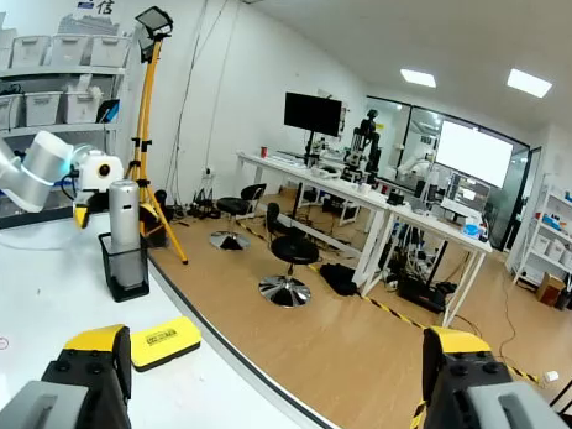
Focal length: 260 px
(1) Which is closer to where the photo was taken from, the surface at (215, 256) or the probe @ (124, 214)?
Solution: the probe @ (124, 214)
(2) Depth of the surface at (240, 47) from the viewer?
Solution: 2.65 m
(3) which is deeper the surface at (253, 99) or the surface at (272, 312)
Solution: the surface at (253, 99)
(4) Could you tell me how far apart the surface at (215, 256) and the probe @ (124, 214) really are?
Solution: 1.80 m
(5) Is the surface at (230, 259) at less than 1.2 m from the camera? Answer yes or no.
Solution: no
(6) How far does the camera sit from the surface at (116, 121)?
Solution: 1.59 m
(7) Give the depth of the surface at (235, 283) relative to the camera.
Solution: 1.78 m
